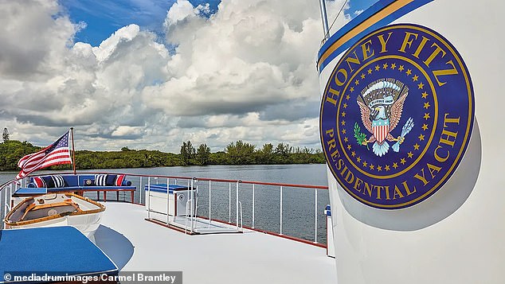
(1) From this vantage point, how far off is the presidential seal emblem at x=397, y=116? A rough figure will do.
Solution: approximately 374 centimetres
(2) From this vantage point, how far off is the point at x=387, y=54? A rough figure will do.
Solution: approximately 380 centimetres
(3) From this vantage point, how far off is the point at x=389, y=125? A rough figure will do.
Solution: approximately 378 centimetres
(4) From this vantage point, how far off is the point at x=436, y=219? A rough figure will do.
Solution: approximately 360 centimetres
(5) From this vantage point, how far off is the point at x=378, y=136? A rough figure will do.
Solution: approximately 384 centimetres
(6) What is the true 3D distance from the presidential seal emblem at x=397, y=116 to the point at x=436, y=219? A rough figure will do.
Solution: approximately 67 centimetres
